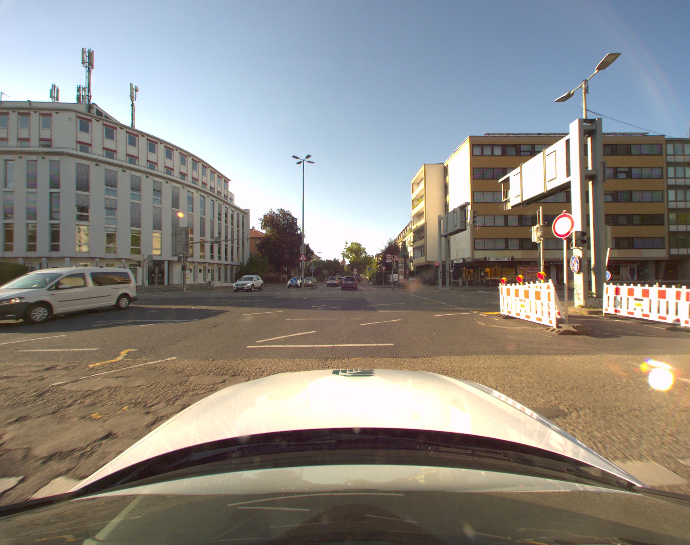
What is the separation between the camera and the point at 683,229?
31.3m

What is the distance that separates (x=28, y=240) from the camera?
97.1 feet

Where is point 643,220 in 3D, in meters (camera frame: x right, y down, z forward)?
(38.04, -6.42, 33.41)

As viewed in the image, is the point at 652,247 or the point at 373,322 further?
the point at 652,247

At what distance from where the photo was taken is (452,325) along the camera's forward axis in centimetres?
713

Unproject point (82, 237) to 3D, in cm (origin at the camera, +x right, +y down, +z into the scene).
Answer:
(-3347, -418, 3236)

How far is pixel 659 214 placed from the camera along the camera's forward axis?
31353 millimetres

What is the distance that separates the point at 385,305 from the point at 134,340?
29.3 feet

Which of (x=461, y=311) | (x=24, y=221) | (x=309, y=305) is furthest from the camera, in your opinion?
(x=24, y=221)

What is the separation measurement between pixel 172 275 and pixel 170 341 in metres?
40.9

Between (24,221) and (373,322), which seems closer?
(373,322)

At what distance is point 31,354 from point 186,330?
8.39 feet

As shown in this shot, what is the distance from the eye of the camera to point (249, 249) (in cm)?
5860

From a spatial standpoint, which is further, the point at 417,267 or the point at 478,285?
the point at 417,267

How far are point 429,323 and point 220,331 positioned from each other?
575 cm

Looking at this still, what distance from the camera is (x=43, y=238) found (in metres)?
29.6

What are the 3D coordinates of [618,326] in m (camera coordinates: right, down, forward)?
(7.13, 1.45, 6.86)

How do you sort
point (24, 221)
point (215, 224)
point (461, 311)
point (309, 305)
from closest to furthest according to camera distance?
point (461, 311)
point (309, 305)
point (24, 221)
point (215, 224)

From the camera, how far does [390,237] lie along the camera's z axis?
5788cm

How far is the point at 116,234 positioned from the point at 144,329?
35.7 m

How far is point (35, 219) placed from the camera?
2959 centimetres

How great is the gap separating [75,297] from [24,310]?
4.28 ft

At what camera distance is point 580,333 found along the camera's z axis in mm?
6132
